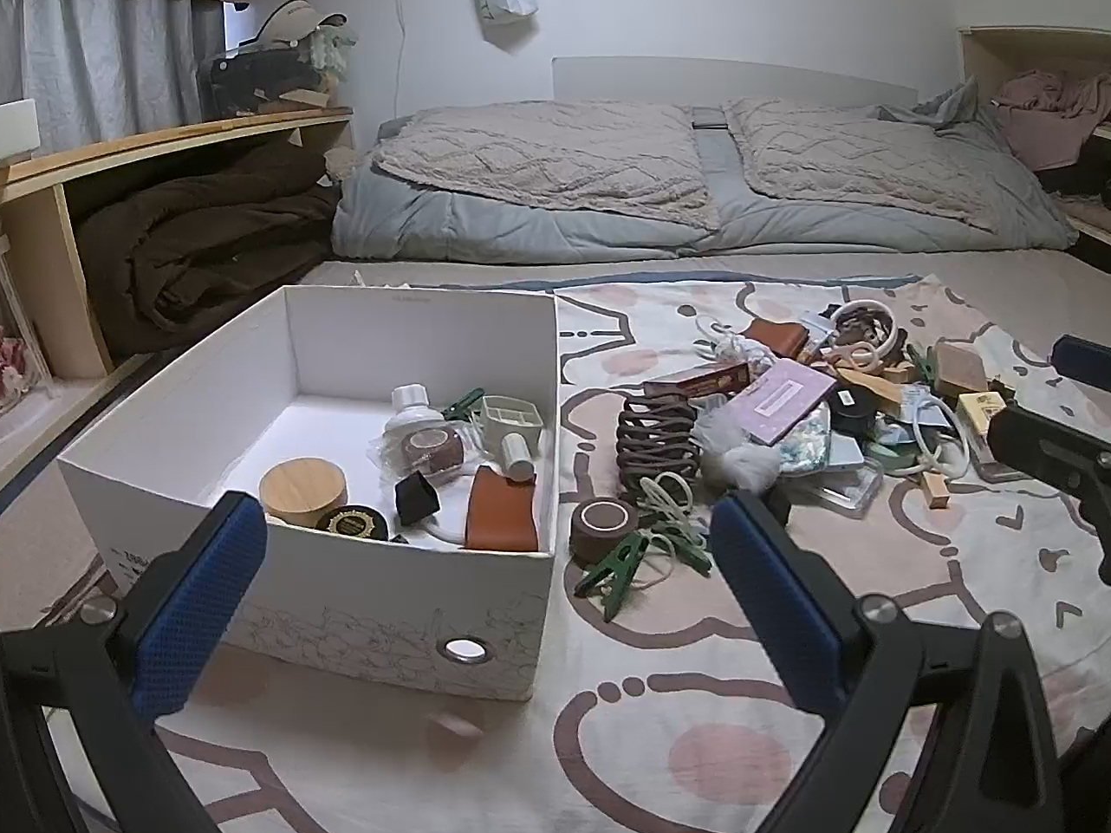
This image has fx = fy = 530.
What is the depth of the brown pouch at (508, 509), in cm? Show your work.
Physical span ≈ 4.4 cm
Endpoints: (468, 507), (532, 511)
Span in the image = √((532 − 468)² + (511 − 507)²) = 64 px
Distance = focal length × physical span / span in the image = 530 × 4.4 / 64 = 36.4 cm
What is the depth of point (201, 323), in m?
0.628
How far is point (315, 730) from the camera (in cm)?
20.9
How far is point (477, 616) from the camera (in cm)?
20.4
